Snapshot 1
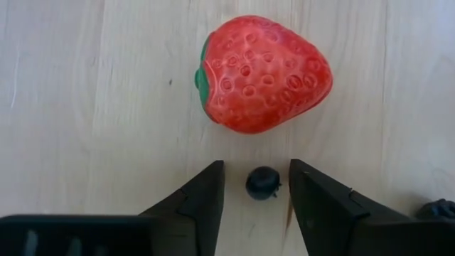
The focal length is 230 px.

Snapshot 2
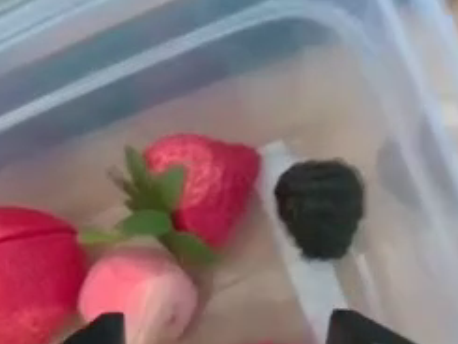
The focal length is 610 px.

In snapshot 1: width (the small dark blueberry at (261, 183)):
1.6 centimetres.
